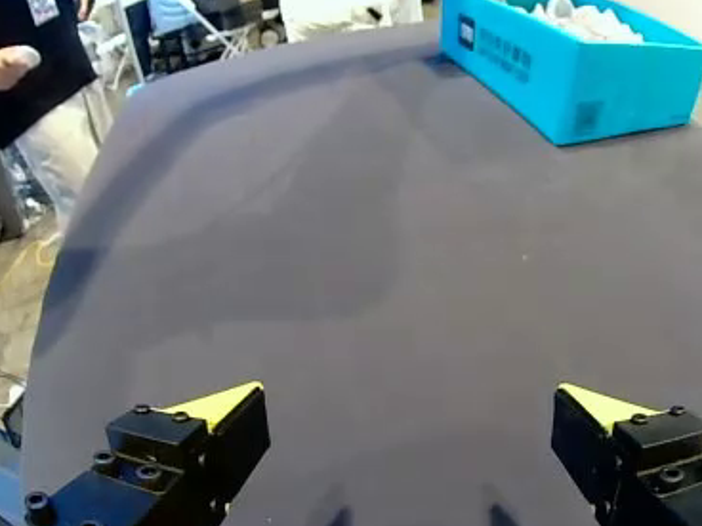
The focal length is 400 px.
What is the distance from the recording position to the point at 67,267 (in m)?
0.398

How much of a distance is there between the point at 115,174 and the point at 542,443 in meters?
0.613

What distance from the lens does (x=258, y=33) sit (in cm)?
281.8

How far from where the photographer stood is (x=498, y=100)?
514 millimetres

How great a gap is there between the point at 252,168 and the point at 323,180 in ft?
0.322

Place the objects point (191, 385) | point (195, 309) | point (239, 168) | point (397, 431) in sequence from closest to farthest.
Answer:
point (397, 431), point (191, 385), point (195, 309), point (239, 168)

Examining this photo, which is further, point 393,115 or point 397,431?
point 393,115

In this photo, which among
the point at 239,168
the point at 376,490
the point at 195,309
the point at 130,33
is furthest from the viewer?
the point at 130,33

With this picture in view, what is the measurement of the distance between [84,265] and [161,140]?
256mm

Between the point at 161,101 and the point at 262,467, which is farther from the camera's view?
the point at 161,101

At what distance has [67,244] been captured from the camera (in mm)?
426

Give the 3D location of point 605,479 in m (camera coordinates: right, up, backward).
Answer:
(0.052, -0.047, -0.063)

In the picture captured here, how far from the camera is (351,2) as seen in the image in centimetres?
144.2

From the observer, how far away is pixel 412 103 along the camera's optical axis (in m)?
0.526

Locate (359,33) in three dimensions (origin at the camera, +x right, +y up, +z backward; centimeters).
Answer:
(0.4, 50.5, -78.4)

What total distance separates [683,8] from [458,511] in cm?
540.1

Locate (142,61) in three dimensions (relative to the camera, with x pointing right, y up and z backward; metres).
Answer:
(-1.818, 1.623, -2.733)

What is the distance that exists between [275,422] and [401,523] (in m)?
0.108

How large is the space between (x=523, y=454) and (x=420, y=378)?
0.089 m

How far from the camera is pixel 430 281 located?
324mm

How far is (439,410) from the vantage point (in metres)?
0.251

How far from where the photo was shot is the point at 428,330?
0.963ft

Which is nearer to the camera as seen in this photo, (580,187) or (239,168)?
(580,187)
